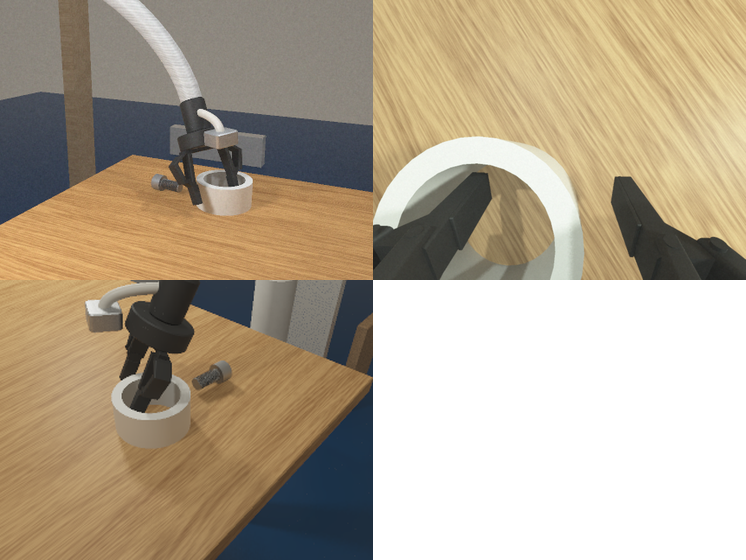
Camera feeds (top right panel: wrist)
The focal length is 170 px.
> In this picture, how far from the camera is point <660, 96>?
Depth: 126 mm.
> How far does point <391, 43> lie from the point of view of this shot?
Maybe 142 mm.
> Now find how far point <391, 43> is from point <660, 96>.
Close to 218 mm.
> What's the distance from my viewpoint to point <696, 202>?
About 119 mm.
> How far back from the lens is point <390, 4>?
Estimated at 145 mm.
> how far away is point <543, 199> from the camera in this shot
Approximately 79 mm.
